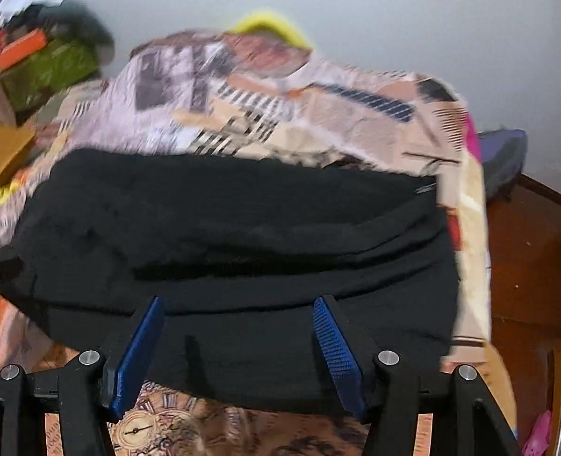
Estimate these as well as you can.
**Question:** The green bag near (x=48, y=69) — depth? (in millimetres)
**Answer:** Maybe 889 millimetres.

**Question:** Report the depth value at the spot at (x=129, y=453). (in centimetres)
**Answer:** Estimated at 13.7 centimetres.

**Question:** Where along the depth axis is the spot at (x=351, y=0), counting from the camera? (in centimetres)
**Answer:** Roughly 87.2 centimetres from the viewpoint.

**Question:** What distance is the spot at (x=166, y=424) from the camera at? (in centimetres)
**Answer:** About 16.1 centimetres.

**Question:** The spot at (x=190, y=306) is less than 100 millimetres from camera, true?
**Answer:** No.

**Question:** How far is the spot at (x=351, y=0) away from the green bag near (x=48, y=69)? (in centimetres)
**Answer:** approx 142.1 centimetres

